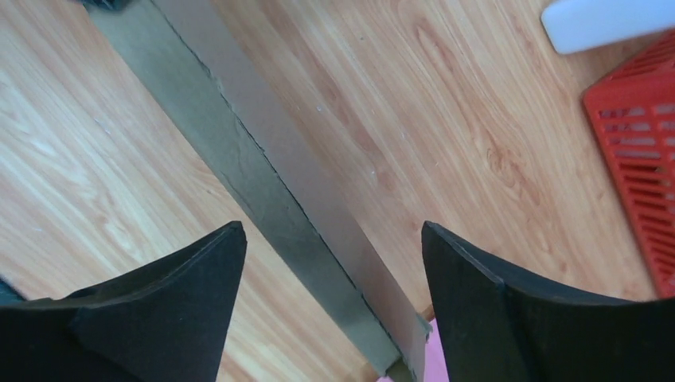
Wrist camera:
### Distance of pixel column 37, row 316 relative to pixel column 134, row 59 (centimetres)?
About 9.6 cm.

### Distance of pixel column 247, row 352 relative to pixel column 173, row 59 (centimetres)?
About 25.0 cm.

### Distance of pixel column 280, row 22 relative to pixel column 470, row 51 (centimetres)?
About 16.3 cm.

